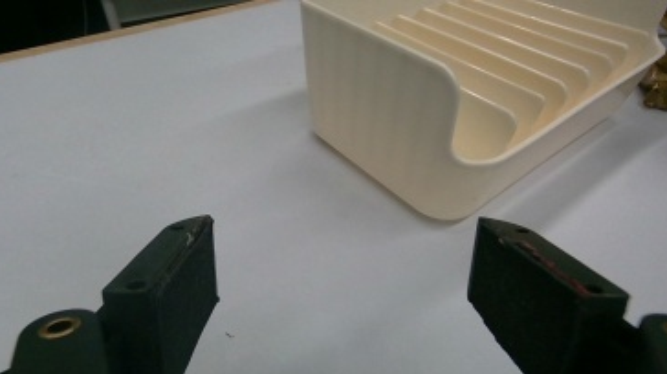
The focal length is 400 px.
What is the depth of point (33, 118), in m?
0.297
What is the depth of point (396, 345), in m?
0.180
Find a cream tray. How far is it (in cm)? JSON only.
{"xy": [394, 101], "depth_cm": 19.9}
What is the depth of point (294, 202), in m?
0.241
